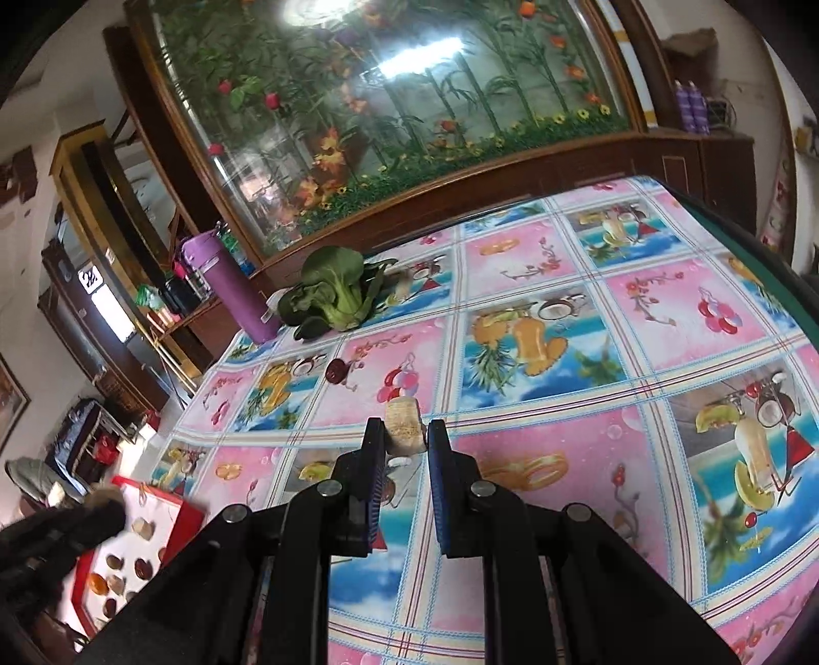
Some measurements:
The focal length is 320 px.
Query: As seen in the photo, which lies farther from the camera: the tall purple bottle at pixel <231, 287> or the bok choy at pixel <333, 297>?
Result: The tall purple bottle.
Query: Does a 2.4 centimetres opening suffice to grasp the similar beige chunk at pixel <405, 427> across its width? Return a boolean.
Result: True
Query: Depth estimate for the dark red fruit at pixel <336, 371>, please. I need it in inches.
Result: The camera is 12.3 inches from the dark red fruit at pixel <336, 371>.
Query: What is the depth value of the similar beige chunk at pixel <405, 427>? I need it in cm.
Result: Its depth is about 11.3 centimetres.
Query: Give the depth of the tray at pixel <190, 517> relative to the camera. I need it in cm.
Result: It's about 22.2 centimetres away.
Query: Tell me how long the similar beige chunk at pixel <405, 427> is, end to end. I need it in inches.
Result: close to 0.9 inches
